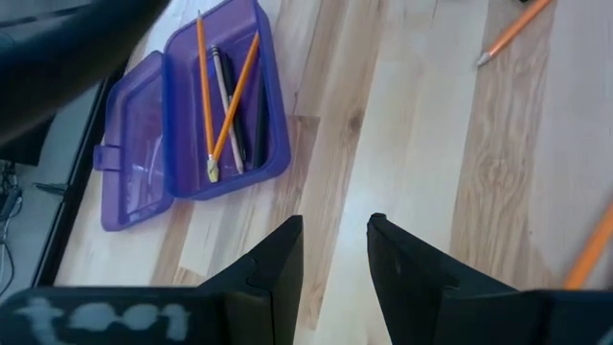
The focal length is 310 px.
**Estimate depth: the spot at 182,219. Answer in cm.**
35.6

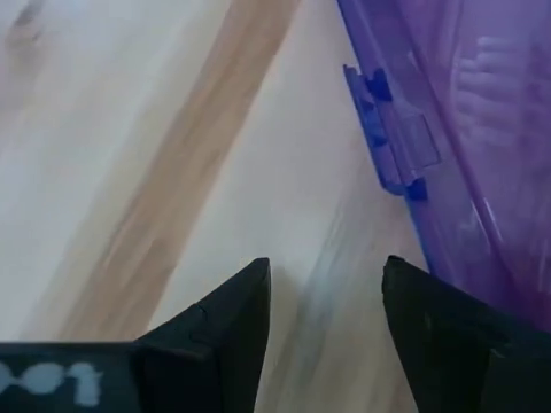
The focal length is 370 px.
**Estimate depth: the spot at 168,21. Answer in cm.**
14.3

